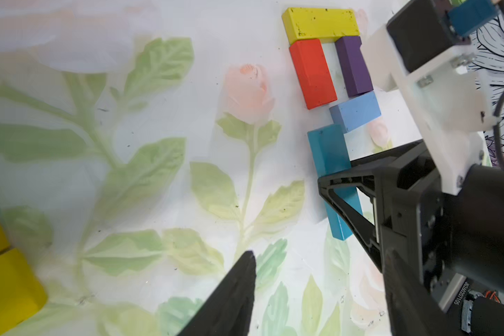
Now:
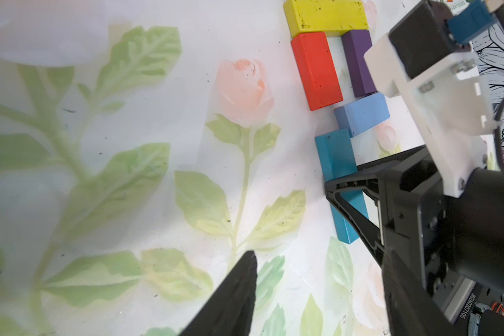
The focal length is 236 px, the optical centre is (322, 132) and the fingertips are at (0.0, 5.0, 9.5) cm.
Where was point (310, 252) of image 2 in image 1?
[310, 237]
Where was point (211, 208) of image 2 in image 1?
[221, 195]
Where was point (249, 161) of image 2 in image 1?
[254, 154]
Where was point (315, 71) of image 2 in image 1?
[311, 74]
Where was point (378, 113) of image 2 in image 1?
[370, 111]
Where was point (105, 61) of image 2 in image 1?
[131, 68]
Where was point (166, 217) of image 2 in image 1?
[183, 201]
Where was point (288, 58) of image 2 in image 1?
[286, 63]
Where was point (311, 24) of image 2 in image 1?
[306, 32]
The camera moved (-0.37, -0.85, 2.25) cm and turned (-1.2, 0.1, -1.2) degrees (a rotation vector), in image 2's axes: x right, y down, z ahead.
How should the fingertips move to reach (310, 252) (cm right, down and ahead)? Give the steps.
Match in image 1: (310, 237)
Lens distortion: small
Corrected for the turn = (310, 237) rotated by (1.2, -0.1, 1.2) degrees = (308, 231)
Disparity in y = 231 - 252 = -21 px
Pixels from centre = 231 - 132 = 99 px
Depth = (focal length * move down - pixels from centre * move ahead) / disparity = (236 * (-0.85) - 99 * 2.25) / (-21) = (-200.6 - 222.75) / (-21) = -423.35 / (-21) = 20.2 cm
Right of the camera ≈ -1.0 cm
Down from the camera ≈ 9.7 cm
Offset = (right, down, depth) - fingertips = (-1.0, 9.7, 20.2) - (0.0, 5.0, 9.5) = (-1.0, 4.7, 10.7) cm
Would the fingertips close on that exact spot? no
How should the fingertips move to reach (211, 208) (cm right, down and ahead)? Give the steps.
Match in image 1: (221, 195)
Lens distortion: small
Corrected for the turn = (221, 195) rotated by (1.2, -0.1, 1.2) degrees = (220, 188)
Disparity in y = 188 - 208 = -20 px
Pixels from centre = 188 - 132 = 56 px
Depth = (focal length * move down - pixels from centre * move ahead) / disparity = (236 * (-0.85) - 56 * 2.25) / (-20) = (-200.6 - 126) / (-20) = -326.6 / (-20) = 16.3 cm
Right of the camera ≈ -7.7 cm
Down from the camera ≈ 5.0 cm
Offset = (right, down, depth) - fingertips = (-7.7, 5.0, 16.3) - (0.0, 5.0, 9.5) = (-7.7, 0.0, 6.8) cm
Would the fingertips close on that exact spot? no
